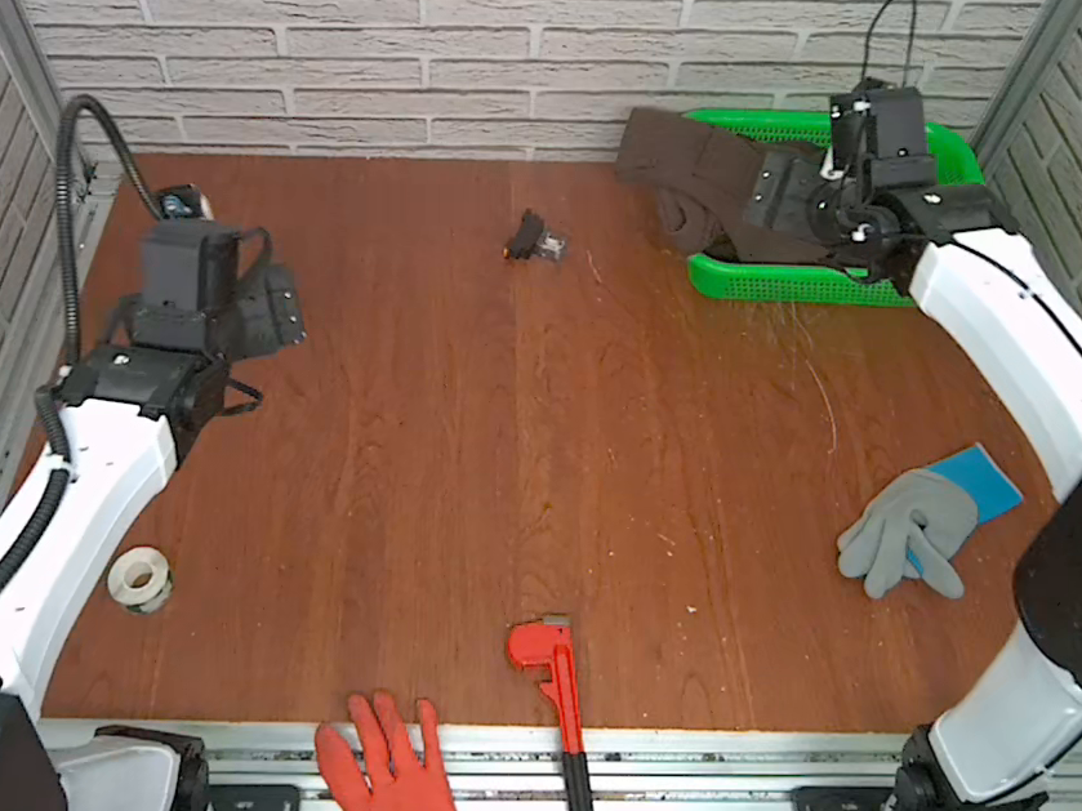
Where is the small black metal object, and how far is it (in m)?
(530, 240), 1.147 m
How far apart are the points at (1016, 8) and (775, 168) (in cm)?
51.5
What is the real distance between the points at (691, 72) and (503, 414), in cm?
49.9
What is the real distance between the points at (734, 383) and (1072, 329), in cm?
52.1
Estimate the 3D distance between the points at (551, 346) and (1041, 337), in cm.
58.3
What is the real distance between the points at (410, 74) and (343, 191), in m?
0.18
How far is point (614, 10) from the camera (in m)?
1.10
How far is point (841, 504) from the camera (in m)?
0.95
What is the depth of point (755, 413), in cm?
102.6
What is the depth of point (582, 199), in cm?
122.8
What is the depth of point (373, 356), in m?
1.06
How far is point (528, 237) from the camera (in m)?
1.15
